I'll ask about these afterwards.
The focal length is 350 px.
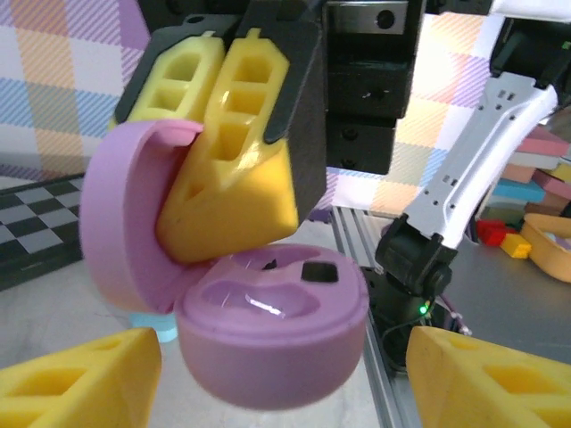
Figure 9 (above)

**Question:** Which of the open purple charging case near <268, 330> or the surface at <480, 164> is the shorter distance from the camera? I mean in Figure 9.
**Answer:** the open purple charging case near <268, 330>

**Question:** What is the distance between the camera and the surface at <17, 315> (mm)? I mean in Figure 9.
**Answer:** 399 millimeters

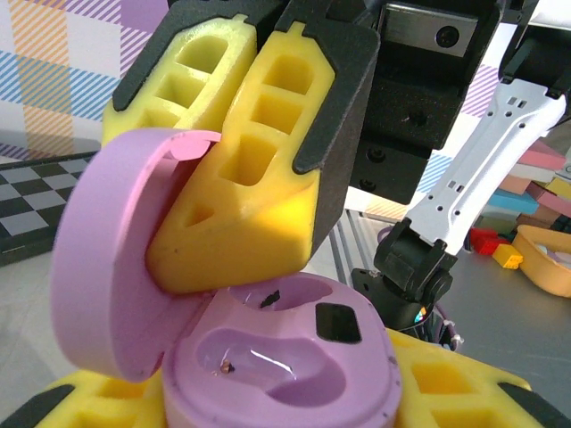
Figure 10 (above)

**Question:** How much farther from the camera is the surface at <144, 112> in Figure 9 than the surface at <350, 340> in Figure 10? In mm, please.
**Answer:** 29 millimeters

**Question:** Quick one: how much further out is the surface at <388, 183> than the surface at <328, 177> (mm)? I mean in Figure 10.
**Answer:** 56 millimeters

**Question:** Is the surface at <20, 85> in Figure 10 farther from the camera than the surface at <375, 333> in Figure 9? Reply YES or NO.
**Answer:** YES

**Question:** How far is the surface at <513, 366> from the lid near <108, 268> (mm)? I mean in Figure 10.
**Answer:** 584 millimeters

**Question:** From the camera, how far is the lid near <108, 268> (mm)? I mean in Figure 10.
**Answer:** 46 millimeters

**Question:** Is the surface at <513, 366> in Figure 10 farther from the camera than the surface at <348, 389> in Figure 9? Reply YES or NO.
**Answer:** YES

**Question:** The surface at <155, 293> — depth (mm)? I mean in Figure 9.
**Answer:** 80 millimeters

